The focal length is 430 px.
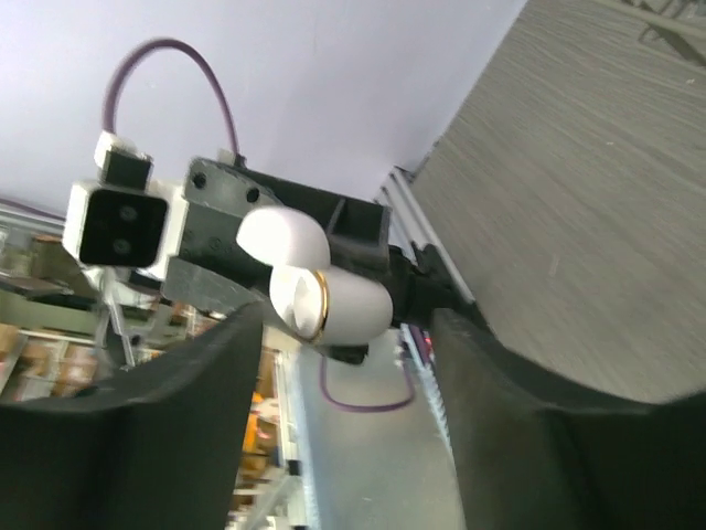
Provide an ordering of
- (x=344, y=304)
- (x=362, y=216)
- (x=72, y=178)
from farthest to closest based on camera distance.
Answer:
(x=72, y=178), (x=362, y=216), (x=344, y=304)

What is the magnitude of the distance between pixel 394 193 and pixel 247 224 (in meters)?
0.63

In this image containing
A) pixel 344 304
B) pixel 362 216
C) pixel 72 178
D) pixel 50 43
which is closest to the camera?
pixel 344 304

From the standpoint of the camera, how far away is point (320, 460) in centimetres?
75.1

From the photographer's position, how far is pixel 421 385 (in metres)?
0.56

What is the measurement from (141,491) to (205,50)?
0.64 metres

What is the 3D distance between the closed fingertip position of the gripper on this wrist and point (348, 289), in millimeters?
21

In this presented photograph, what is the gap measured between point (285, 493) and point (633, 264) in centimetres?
73.4

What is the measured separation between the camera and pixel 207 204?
0.677ft

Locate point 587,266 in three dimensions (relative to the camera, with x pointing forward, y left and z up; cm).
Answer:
(39.5, -21.4, -0.2)

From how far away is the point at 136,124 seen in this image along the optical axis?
634mm

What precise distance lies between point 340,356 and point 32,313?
450.3cm

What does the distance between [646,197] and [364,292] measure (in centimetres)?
34.1

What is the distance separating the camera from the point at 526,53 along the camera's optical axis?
0.54 m

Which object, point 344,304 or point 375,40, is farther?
point 375,40

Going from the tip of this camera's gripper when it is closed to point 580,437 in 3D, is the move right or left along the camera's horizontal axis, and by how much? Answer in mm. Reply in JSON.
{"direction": "right", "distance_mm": 31}

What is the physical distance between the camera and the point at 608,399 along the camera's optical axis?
0.233 feet

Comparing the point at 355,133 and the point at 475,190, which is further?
the point at 355,133

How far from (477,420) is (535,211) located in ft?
1.37

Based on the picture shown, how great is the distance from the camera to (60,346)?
3.85 m

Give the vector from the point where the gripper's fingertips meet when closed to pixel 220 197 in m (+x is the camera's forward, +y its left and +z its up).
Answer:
(0.054, 0.061, 0.050)

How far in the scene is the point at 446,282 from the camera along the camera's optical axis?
55.4 centimetres

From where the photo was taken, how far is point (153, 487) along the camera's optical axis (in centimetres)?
7.2

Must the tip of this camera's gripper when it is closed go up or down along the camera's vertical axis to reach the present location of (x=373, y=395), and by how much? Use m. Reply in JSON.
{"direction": "down", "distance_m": 0.182}

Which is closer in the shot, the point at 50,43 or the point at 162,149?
the point at 50,43

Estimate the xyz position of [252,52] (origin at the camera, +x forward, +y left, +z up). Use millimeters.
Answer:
(604, 145, 298)

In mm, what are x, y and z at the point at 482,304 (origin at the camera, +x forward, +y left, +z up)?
(502, -149, -46)
